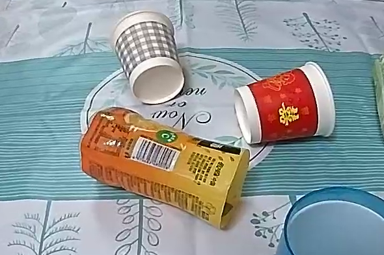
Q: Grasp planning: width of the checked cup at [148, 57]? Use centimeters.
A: 6.0 centimeters
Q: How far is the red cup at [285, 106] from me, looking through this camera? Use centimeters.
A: 33.0 centimeters
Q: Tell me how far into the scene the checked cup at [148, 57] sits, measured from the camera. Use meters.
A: 0.370 meters
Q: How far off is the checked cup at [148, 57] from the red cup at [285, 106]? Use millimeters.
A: 139 millimeters
